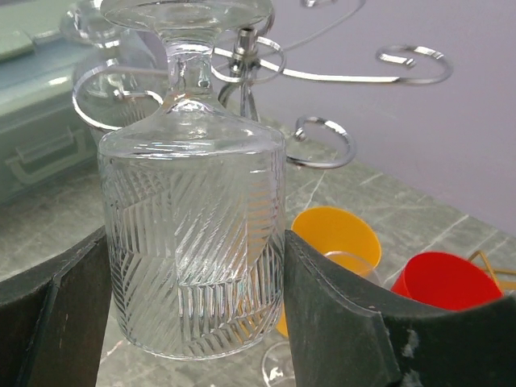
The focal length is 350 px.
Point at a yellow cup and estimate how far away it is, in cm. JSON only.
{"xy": [331, 229], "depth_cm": 37.0}
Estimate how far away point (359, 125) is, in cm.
63.6
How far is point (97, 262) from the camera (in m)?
0.113
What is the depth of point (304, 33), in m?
0.616
